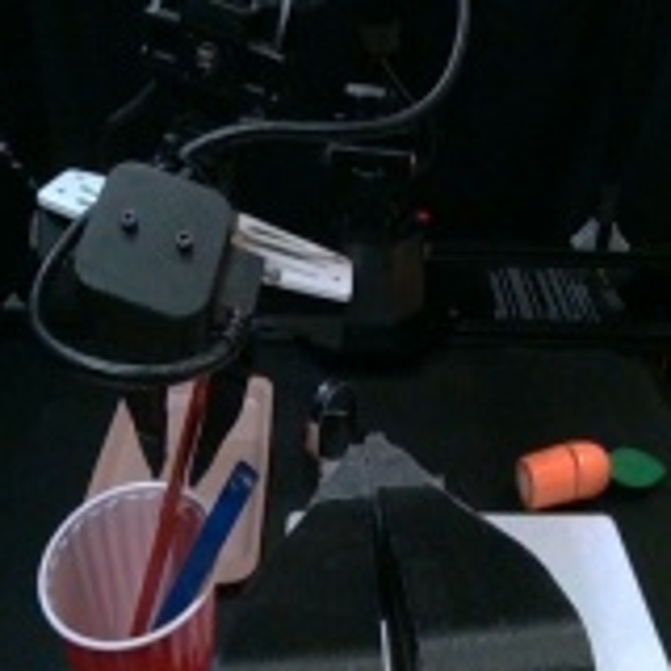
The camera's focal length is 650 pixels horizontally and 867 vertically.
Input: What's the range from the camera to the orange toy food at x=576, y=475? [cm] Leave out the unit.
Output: 55.8
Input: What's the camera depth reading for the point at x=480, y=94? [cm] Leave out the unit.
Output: 87.3
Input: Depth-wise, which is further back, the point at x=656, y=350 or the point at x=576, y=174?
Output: point at x=576, y=174
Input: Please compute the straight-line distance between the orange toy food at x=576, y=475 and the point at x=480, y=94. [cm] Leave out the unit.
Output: 46.1
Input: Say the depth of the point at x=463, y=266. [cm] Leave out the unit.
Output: 89.1
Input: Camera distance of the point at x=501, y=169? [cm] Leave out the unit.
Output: 90.9
